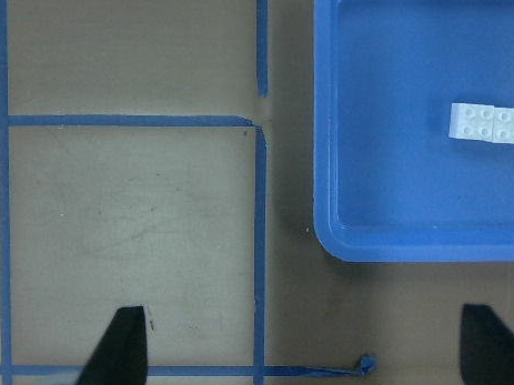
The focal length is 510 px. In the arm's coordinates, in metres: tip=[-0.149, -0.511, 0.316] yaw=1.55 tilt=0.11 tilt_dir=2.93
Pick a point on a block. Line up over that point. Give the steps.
Block: pixel (471, 119)
Where the gripper would land: (275, 185)
Error right in the image ≈ 0.176 m
Error up in the image ≈ 0.058 m
Image right, in the arm's axes = (cos(yaw), sin(yaw)) = (cos(1.55), sin(1.55)) = (0.021, 1.000)
Image up, in the arm's axes = (-sin(yaw), cos(yaw)) = (-1.000, 0.021)
Move = error right * image right + error up * image up = 0.176 * (0.021, 1.000) + 0.058 * (-1.000, 0.021) = (-0.054, 0.177) m
New position = tip + move = (-0.149, -0.511) + (-0.054, 0.177) = (-0.203, -0.334) m
Length of the move = sqrt((-0.054)^2 + 0.177^2) = 0.185 m
Lined up to begin with (within 0.02 m)? 0.185 >= 0.02, so no
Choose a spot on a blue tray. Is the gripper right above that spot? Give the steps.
Blue tray: pixel (420, 36)
Where the gripper would land: (275, 185)
Error right in the image ≈ 0.137 m
Error up in the image ≈ 0.136 m
Image right, in the arm's axes = (cos(yaw), sin(yaw)) = (cos(1.55), sin(1.55)) = (0.021, 1.000)
Image up, in the arm's axes = (-sin(yaw), cos(yaw)) = (-1.000, 0.021)
Move = error right * image right + error up * image up = 0.137 * (0.021, 1.000) + 0.136 * (-1.000, 0.021) = (-0.133, 0.140) m
New position = tip + move = (-0.149, -0.511) + (-0.133, 0.140) = (-0.282, -0.371) m
Length of the move = sqrt((-0.133)^2 + 0.140^2) = 0.193 m
Lined up (within 0.02 m)? 0.193 >= 0.02, so no
